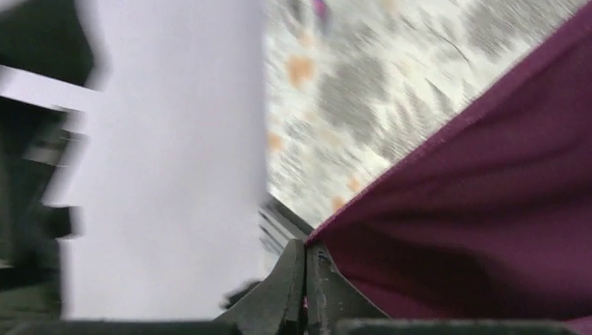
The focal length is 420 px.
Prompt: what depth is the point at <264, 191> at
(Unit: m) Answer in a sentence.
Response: Measured from the camera, the point at <264, 191> is 0.839m away.

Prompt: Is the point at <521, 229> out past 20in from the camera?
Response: no

